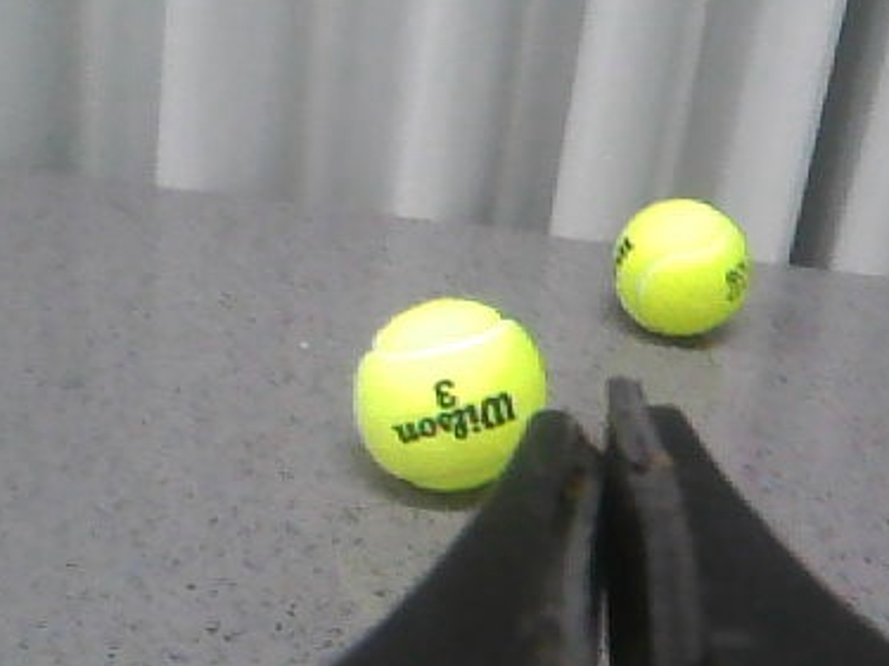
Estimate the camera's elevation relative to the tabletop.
The camera is at 23.7cm.

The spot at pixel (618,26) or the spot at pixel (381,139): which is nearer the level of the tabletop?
It's the spot at pixel (381,139).

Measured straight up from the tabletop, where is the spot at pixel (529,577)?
It's 18.4cm up.

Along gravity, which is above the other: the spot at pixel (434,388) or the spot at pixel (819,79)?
The spot at pixel (819,79) is higher.

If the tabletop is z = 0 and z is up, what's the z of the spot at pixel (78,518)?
Its height is 0.0cm.

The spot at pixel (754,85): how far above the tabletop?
Its height is 10.1cm.

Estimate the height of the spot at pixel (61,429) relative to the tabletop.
Its height is 0.0cm.

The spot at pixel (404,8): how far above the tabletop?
It's 11.9cm up.

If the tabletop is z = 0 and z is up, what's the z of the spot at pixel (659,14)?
It's 13.5cm up.

